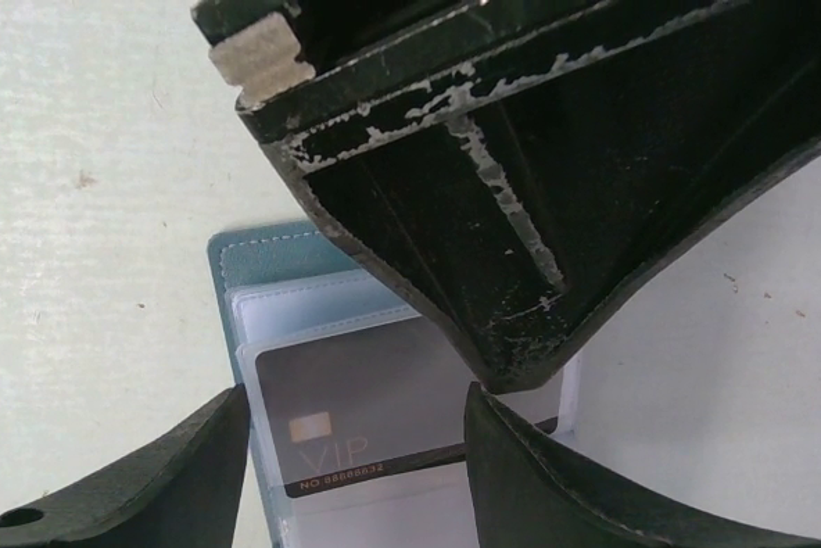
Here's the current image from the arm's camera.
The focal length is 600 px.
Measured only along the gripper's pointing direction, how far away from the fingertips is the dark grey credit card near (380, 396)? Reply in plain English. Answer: I'd say 1.3 cm.
